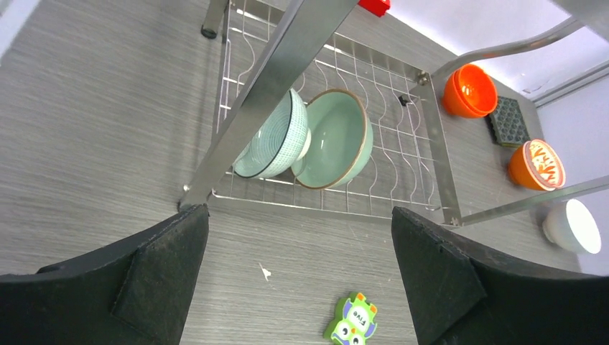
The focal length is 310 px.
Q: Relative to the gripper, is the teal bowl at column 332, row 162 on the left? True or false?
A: False
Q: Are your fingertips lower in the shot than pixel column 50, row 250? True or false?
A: False
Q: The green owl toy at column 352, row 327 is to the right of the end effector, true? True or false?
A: True
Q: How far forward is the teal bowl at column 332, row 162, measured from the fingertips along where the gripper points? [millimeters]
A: 154 mm
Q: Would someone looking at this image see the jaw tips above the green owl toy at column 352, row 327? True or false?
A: True
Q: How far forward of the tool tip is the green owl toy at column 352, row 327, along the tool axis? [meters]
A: 0.017 m
